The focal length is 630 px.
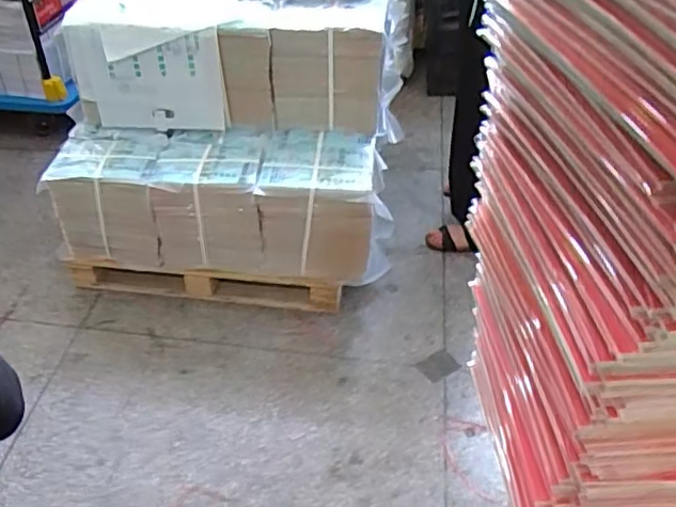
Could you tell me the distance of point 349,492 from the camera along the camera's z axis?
1409mm

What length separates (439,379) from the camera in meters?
1.626

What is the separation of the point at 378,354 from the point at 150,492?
0.672 meters

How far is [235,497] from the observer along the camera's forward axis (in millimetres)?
1376

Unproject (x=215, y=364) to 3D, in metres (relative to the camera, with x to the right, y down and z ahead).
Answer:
(-0.325, 0.293, 1.631)

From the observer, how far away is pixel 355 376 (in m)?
1.634

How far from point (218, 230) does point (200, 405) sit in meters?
0.456

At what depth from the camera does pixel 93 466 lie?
1434 mm

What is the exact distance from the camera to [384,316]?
177.3 cm

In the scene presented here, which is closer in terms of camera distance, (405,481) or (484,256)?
(484,256)

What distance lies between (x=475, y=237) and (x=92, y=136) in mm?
1431

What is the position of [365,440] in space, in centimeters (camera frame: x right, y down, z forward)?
(6.1, 44.2, 150.8)

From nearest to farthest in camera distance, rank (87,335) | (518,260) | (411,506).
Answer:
(518,260), (411,506), (87,335)

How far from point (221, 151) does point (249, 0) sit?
1.219 ft

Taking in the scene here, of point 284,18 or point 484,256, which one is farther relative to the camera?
point 284,18

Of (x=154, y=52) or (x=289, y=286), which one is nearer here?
(x=154, y=52)

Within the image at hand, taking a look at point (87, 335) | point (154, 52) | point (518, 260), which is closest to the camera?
point (518, 260)

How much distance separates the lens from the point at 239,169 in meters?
1.586

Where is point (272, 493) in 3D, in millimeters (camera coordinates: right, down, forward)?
(-147, 536, 1390)

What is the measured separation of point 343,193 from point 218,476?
72.7 centimetres

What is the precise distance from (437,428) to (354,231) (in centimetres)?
52.0

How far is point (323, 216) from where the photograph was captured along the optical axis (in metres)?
1.594

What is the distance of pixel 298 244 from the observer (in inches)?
64.75
